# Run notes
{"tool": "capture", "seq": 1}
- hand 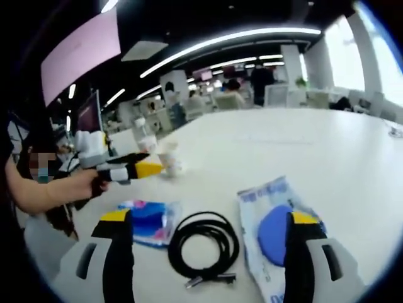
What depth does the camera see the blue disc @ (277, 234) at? It's 14.4 cm away.
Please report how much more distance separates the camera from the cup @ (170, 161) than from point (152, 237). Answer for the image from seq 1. Around 14.9 cm, I think.
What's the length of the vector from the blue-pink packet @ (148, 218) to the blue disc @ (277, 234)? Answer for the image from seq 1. About 21.6 cm apart.
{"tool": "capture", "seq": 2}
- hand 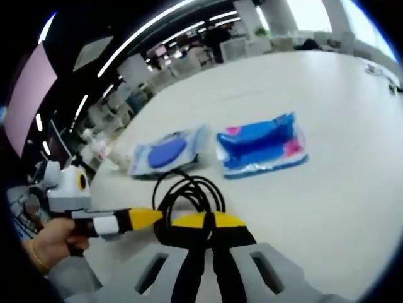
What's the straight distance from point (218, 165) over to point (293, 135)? The distance is about 13.3 cm.
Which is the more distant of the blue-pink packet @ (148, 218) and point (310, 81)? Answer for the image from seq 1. Point (310, 81) sits farther back.
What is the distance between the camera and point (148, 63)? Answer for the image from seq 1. I'd say 355.7 cm.
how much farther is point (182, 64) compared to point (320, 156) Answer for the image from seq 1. 443.5 cm farther.
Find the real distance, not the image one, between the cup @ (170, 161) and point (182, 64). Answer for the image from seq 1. About 591.6 cm apart.
